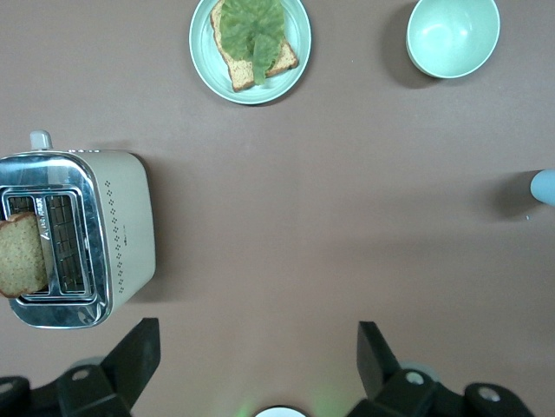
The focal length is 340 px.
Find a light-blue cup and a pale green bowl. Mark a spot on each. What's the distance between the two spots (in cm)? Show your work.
Light-blue cup: at (542, 186), depth ≈ 55.0 cm
Pale green bowl: at (452, 34), depth ≈ 53.4 cm
Gap across the image ≈ 28.9 cm
Depth gap = 55.0 − 53.4 = 1.6 cm
Total distance = √(gap across the image² + depth gap²) = √(28.9² + 1.6²) = 28.9 cm
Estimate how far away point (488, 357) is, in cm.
64.7
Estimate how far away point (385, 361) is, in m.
0.116
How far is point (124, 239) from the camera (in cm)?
50.3
